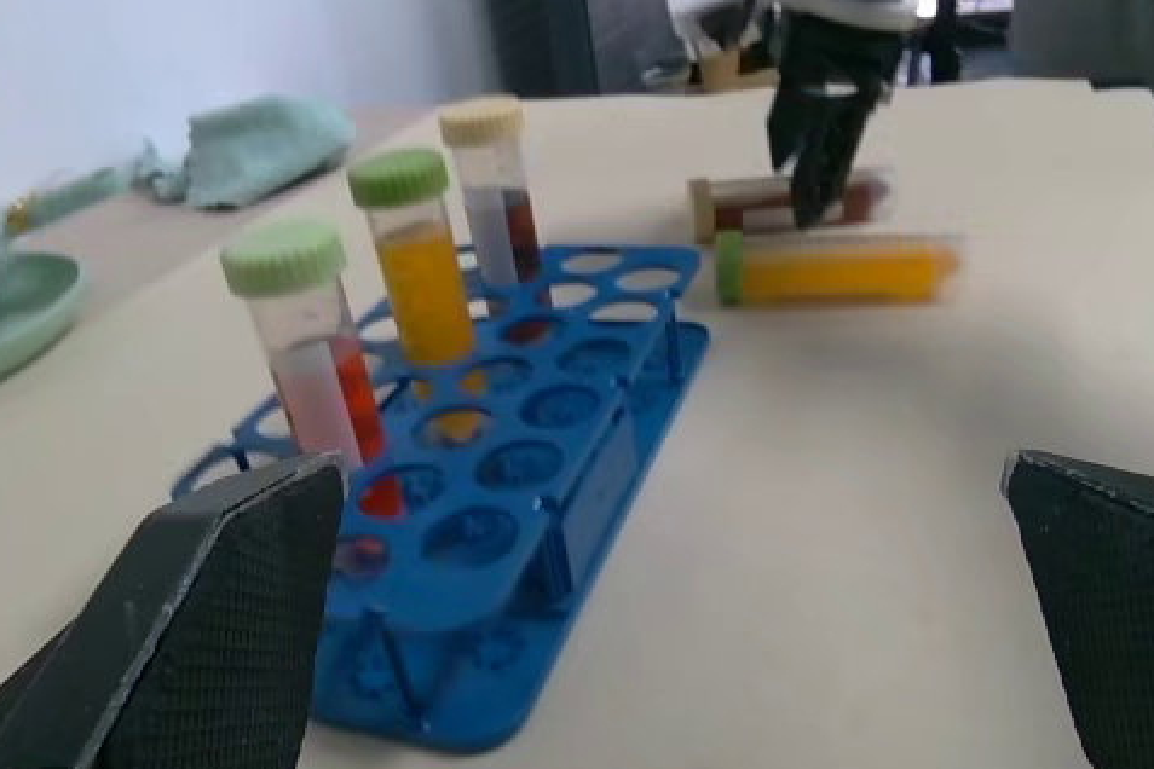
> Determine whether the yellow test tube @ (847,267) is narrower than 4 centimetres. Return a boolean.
True
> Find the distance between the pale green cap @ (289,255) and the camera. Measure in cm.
Approximately 26.0 centimetres.
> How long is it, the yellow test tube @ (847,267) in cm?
Approximately 11.1 centimetres.
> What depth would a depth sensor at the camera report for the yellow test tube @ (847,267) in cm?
Approximately 44.5 centimetres.
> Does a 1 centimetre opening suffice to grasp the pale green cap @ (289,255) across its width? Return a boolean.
False
